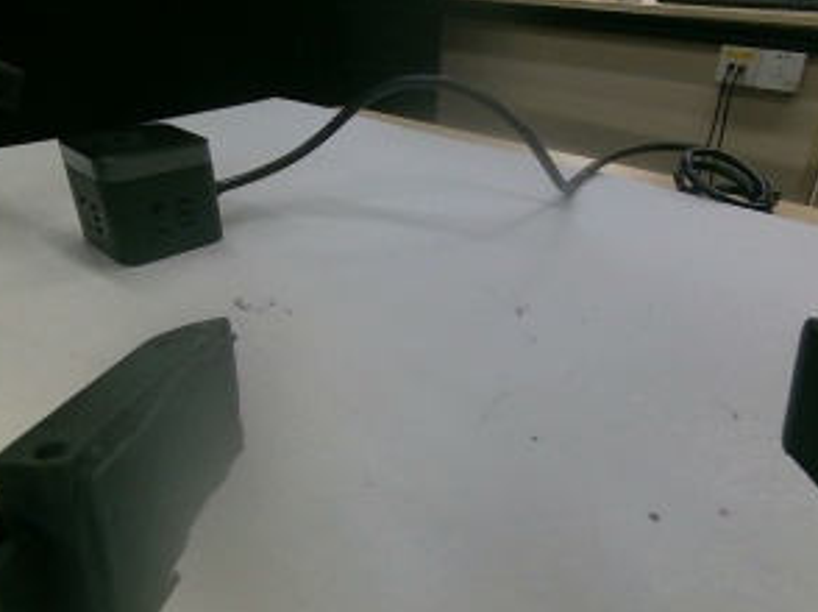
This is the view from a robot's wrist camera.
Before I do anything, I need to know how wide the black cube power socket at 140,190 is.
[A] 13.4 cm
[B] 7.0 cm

[B] 7.0 cm

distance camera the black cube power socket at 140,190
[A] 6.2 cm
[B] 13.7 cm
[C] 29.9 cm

[C] 29.9 cm

